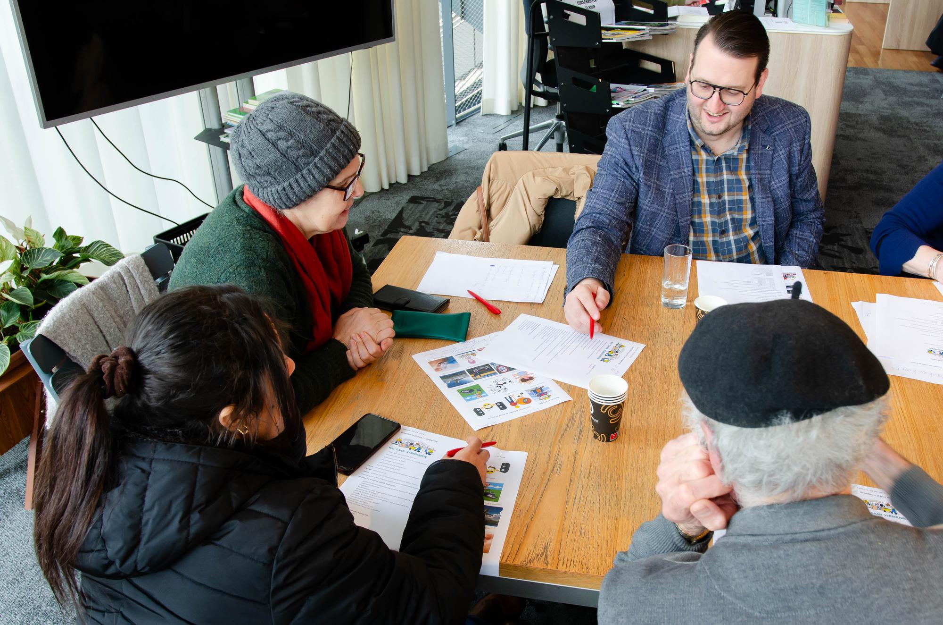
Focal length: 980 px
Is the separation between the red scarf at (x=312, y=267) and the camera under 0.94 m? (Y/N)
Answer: N
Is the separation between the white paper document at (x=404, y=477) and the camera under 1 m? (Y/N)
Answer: N
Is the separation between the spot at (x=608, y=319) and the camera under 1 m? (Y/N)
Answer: N
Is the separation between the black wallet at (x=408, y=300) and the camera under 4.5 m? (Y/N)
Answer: Y
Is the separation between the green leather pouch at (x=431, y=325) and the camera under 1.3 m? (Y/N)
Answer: N
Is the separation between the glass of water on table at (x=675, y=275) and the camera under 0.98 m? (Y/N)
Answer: N
